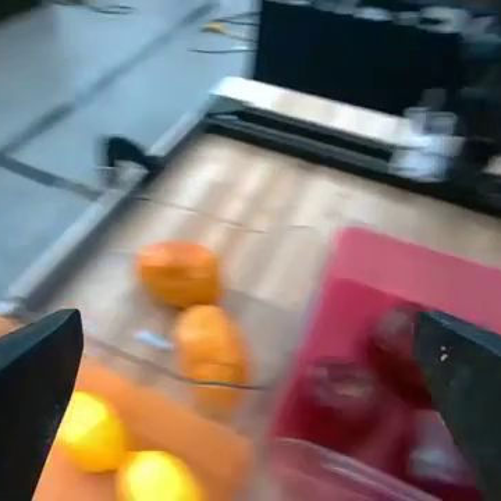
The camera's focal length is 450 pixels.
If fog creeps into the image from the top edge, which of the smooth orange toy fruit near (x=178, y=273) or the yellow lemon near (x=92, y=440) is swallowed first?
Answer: the smooth orange toy fruit
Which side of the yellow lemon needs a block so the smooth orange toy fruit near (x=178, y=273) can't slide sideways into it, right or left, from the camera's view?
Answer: right
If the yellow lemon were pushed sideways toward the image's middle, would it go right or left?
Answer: right
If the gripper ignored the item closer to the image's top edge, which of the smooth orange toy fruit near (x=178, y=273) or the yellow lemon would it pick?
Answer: the yellow lemon
